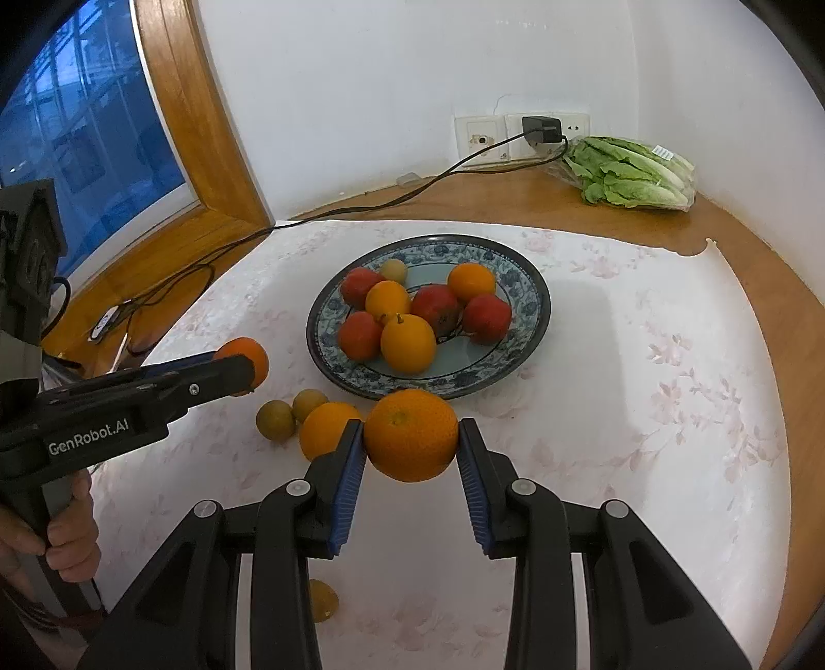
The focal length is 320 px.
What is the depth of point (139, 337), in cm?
34.4
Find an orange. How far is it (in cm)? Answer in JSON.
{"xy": [411, 431], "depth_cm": 10.2}
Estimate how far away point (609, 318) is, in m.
0.200
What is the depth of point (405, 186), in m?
0.454
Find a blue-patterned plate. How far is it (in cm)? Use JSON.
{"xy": [462, 368], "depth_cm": 19.3}
